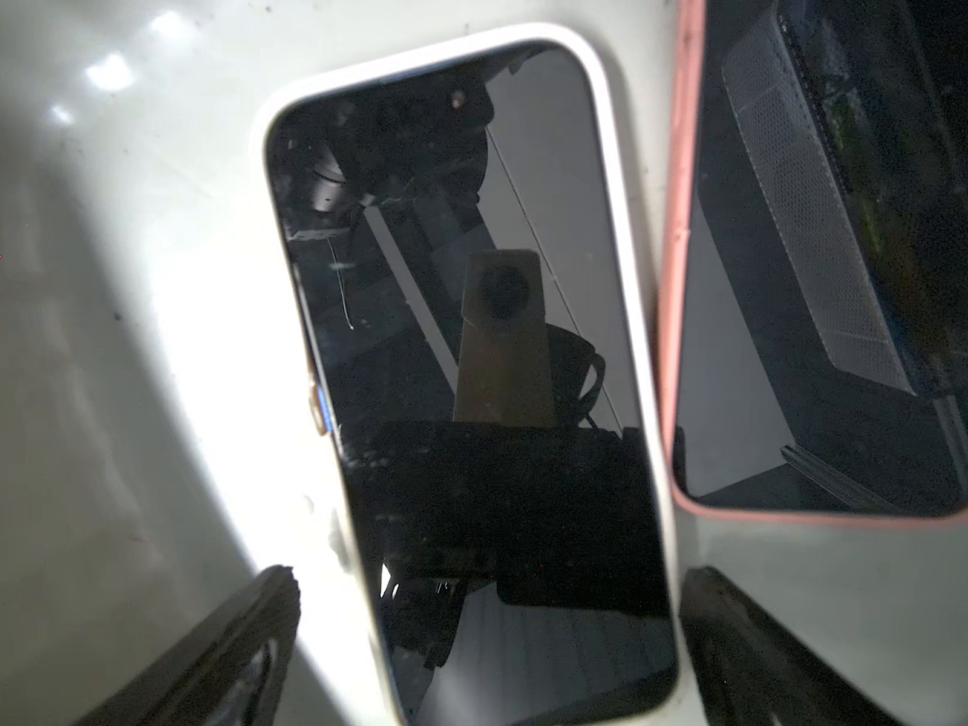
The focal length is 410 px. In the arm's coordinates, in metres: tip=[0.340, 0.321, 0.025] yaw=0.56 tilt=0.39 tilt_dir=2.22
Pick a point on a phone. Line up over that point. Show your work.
Phone: at (445, 167)
Where the gripper would land: (498, 572)
Offset right in the picture ≈ -0.012 m
Offset up in the picture ≈ 0.090 m
Picture right, in the arm's axes = (cos(yaw), sin(yaw)) = (cos(0.56), sin(0.56)) = (0.847, 0.531)
Picture up, in the arm's axes = (-sin(yaw), cos(yaw)) = (-0.531, 0.847)
Move = offset right × picture right + offset up × picture up = -0.012 × (0.847, 0.531) + 0.090 × (-0.531, 0.847) = (-0.058, 0.070) m
Target = tip + move = (0.340, 0.321) + (-0.058, 0.070) = (0.282, 0.391) m
Distance to move = √((-0.058)² + 0.070²) = 0.091 m
Lined up before moving (within 0.02 m)? 0.091 ≥ 0.02, so no
